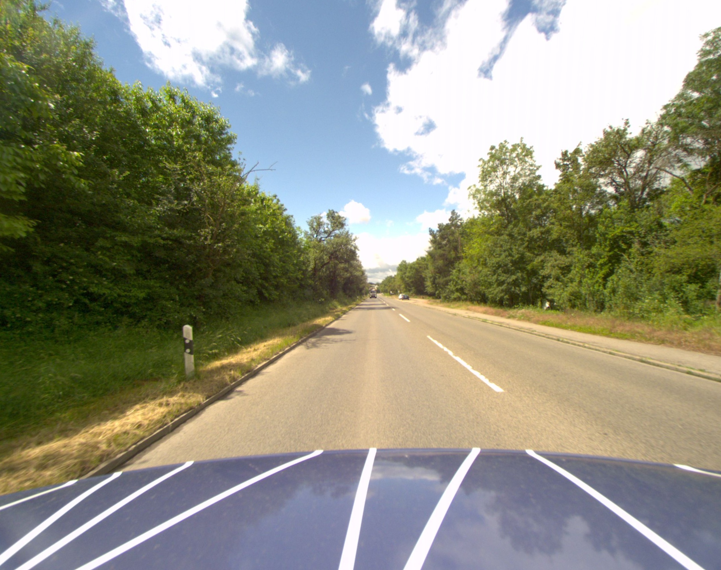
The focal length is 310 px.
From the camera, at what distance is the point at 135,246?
843cm

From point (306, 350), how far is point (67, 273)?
5.97 m

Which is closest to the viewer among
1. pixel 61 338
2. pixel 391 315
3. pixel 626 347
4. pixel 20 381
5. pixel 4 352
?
pixel 20 381

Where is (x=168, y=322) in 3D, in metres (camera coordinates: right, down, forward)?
(-5.52, 1.09, 9.08)

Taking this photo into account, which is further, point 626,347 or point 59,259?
point 626,347

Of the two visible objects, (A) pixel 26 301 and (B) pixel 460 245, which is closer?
(A) pixel 26 301

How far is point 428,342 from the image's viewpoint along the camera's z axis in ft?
32.3

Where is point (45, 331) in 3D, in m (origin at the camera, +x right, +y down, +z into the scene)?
(-6.93, 1.04, 7.04)

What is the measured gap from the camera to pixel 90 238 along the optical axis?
8.12 meters

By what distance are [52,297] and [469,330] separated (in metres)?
13.2

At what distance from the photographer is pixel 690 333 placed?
26.6 ft

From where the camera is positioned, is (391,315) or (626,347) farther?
(391,315)

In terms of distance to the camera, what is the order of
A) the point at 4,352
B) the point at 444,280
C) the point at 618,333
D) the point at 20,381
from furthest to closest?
the point at 444,280 > the point at 618,333 > the point at 4,352 > the point at 20,381

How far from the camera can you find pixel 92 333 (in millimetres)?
7893

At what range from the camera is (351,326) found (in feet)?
51.9

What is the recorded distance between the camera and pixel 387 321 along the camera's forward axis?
17.9 metres

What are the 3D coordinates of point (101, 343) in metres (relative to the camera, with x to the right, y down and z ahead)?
(-6.27, 1.42, 7.69)

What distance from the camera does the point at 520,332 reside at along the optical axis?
1252 centimetres

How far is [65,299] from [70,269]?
72 cm

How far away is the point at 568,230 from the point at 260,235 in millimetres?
19996

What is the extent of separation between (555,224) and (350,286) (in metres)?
44.4

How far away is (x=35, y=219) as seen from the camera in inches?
295

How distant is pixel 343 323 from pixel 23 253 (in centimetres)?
1249
